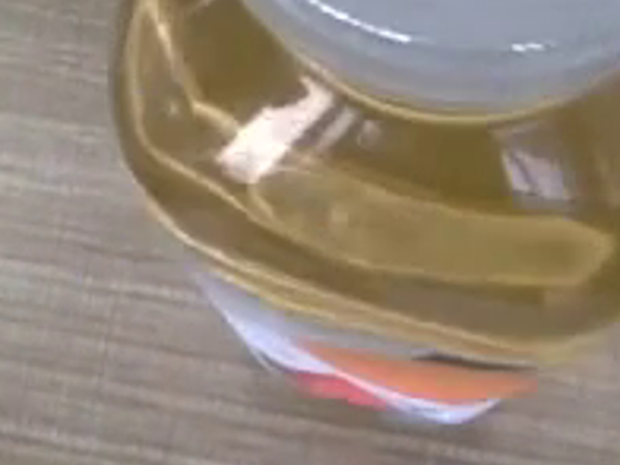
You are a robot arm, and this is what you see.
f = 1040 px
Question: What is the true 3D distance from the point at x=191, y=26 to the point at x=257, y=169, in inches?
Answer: Straight line: 0.5 inches.

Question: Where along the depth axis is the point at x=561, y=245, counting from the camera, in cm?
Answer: About 8.6 centimetres from the camera.

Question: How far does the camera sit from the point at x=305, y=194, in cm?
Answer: That's 8.6 centimetres.

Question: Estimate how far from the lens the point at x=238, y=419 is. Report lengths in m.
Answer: About 0.227 metres from the camera.

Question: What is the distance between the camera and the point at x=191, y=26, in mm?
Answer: Maybe 87 millimetres.

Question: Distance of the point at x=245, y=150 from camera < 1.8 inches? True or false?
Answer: False.

